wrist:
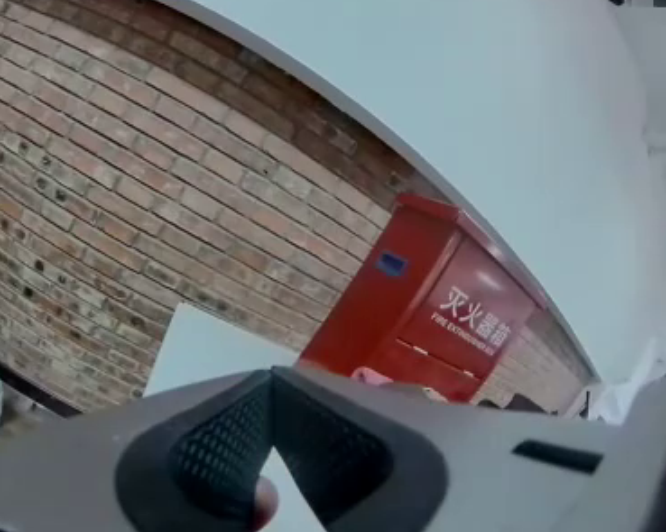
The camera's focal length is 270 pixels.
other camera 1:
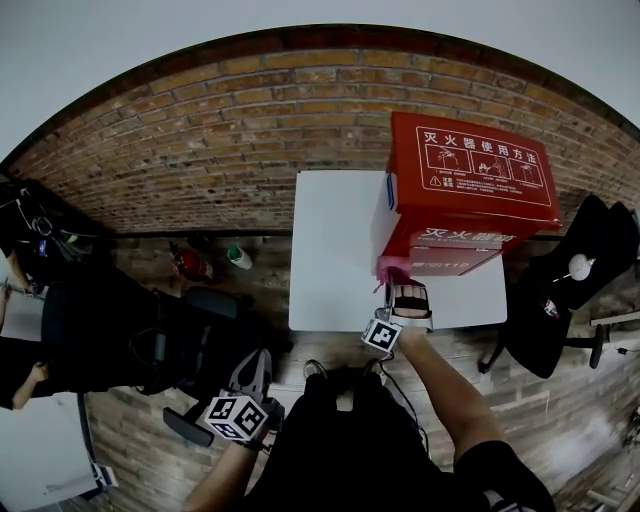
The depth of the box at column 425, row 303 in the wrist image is 44.4 centimetres.
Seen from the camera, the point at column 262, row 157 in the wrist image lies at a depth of 66.8 centimetres.
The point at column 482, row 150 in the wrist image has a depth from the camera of 74.4 centimetres.
